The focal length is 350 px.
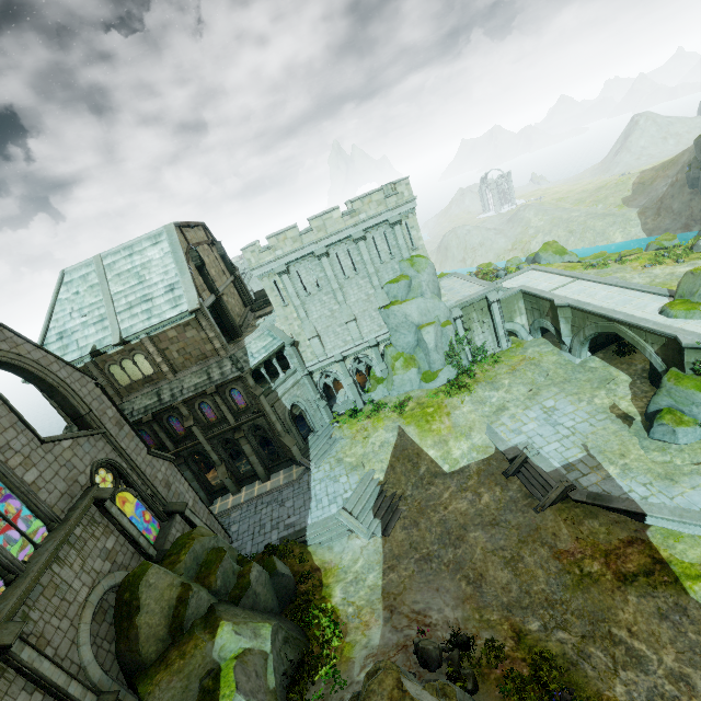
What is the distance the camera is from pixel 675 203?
58031 millimetres

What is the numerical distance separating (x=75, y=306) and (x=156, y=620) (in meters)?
22.2

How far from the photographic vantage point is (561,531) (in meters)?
17.7

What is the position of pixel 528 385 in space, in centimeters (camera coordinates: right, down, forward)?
(1371, 266, 2700)

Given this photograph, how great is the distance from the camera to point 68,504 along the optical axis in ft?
47.5

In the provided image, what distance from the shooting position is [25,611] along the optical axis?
1129 centimetres

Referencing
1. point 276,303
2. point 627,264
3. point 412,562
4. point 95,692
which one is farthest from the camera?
point 627,264

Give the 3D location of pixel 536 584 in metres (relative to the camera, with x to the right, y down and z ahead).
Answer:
(8.82, 11.11, 16.66)

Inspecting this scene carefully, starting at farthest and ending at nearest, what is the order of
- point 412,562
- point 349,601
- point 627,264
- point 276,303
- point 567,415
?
1. point 627,264
2. point 276,303
3. point 567,415
4. point 412,562
5. point 349,601

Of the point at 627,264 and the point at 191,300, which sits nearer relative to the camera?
the point at 191,300

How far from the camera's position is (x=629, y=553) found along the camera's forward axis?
1591 cm

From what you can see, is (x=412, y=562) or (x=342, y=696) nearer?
(x=342, y=696)

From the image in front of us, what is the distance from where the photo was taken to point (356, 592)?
18672 mm

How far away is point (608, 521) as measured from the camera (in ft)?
56.3

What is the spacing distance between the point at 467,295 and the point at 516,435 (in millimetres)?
13274

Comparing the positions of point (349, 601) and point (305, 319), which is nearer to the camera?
point (349, 601)

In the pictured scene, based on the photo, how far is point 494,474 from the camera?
2214 centimetres

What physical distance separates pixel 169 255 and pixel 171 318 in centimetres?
494

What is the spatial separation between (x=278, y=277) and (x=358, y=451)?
1524 centimetres

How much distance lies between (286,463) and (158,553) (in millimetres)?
12605

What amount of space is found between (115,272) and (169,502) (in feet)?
56.3

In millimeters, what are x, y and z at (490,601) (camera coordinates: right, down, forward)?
(6686, 12035, 16781)

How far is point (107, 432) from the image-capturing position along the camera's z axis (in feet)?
59.2
